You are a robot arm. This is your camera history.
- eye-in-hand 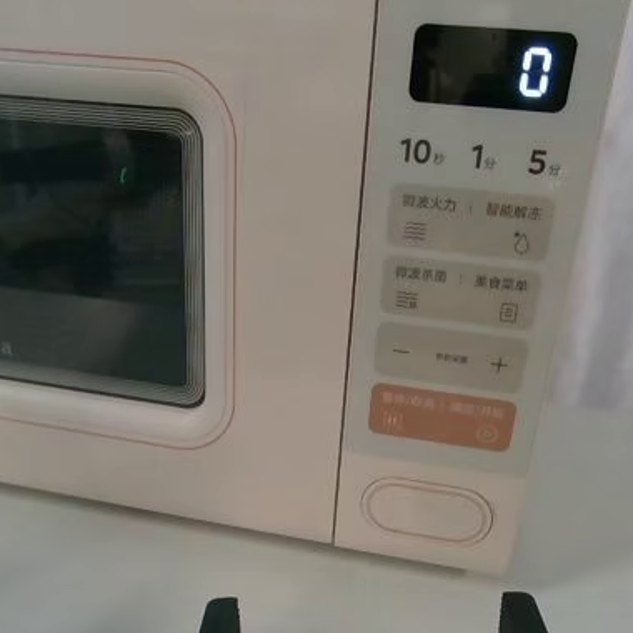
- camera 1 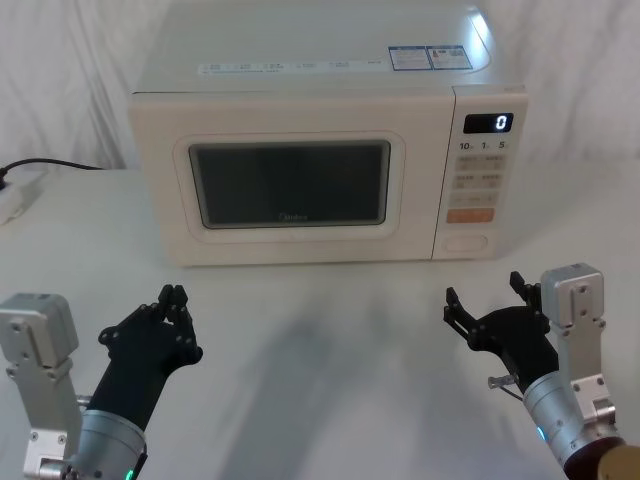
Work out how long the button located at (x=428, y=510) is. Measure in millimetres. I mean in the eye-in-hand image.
Roughly 58 millimetres.
